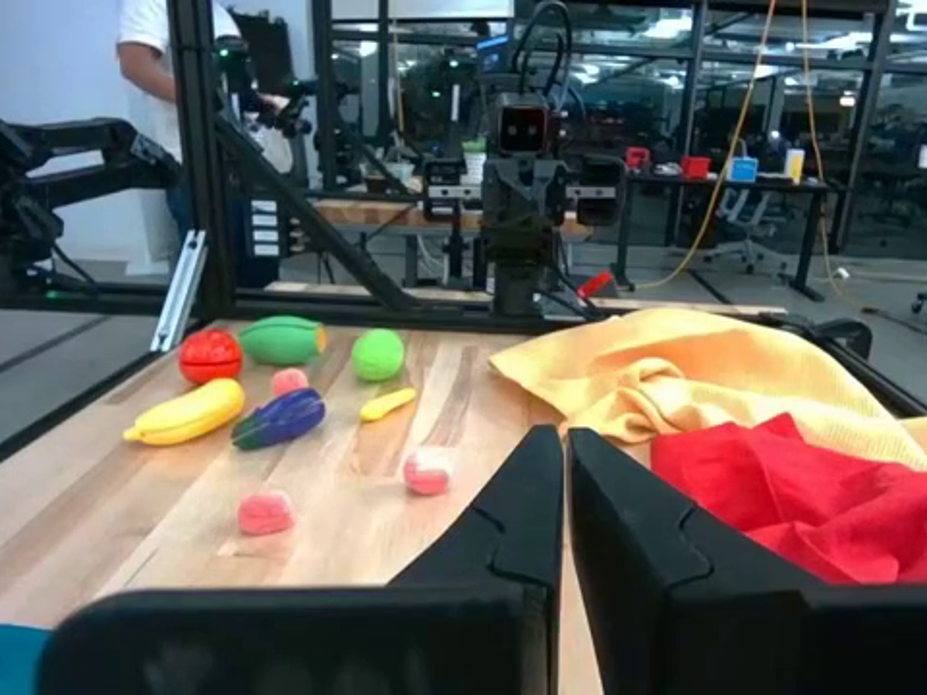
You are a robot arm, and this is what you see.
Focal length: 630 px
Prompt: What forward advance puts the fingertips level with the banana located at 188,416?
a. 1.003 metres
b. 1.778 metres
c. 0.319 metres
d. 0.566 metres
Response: c

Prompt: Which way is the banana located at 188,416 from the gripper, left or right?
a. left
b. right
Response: a

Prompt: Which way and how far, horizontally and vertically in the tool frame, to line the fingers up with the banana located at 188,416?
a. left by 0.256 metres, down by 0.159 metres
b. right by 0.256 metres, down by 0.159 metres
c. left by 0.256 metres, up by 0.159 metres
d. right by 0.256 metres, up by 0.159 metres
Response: a

